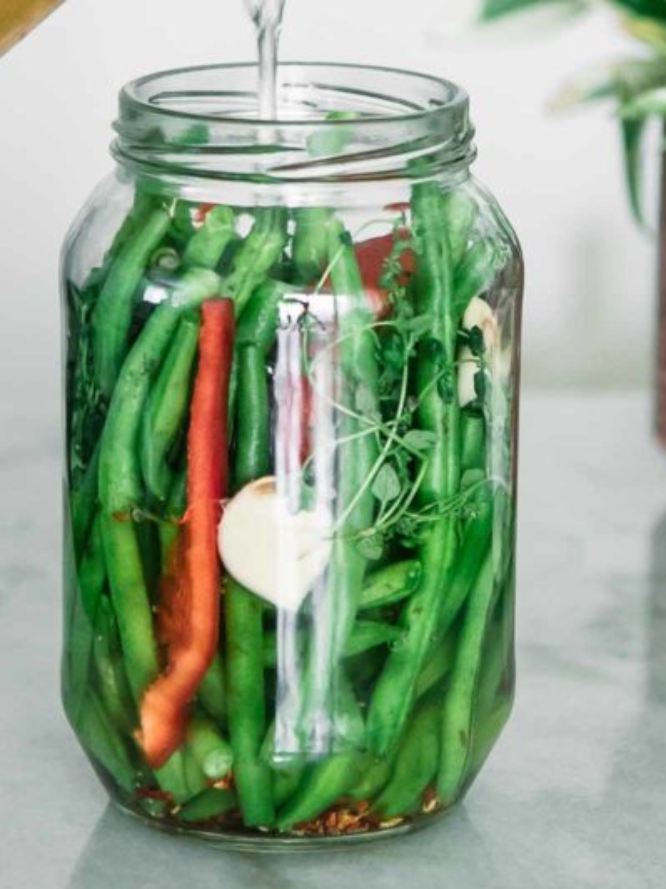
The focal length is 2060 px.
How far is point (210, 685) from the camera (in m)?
0.628
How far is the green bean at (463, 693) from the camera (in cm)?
65.5
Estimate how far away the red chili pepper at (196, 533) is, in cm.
62.1
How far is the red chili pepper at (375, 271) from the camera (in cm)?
63.3
